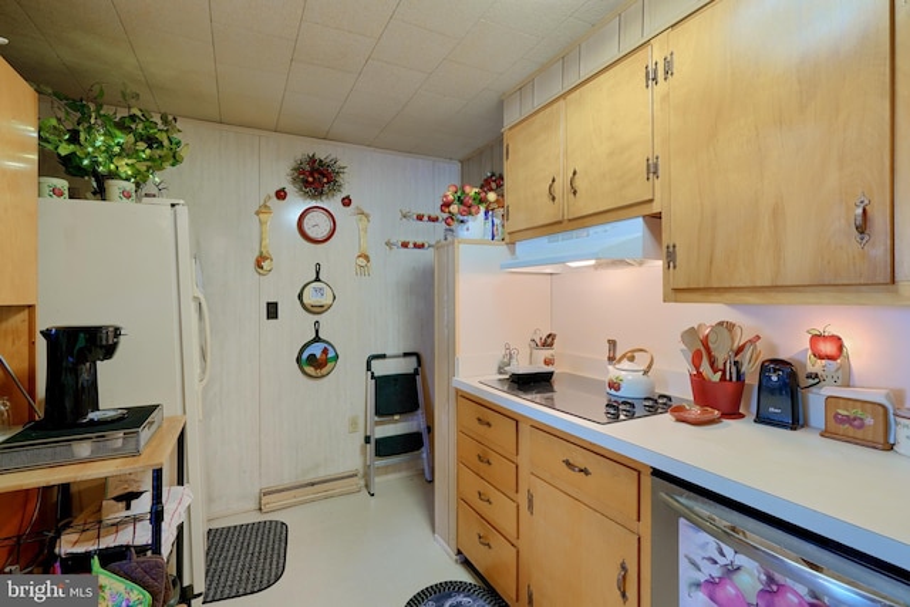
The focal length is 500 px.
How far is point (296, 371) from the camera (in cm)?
270.8
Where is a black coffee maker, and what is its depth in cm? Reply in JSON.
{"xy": [74, 371], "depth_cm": 149.5}
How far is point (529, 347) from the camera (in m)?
2.34
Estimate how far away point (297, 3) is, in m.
1.62
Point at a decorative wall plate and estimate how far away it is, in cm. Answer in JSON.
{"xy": [317, 356], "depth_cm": 274.0}
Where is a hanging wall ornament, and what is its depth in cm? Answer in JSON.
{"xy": [263, 238], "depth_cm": 260.2}
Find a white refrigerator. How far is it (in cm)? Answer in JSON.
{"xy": [147, 310], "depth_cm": 175.3}
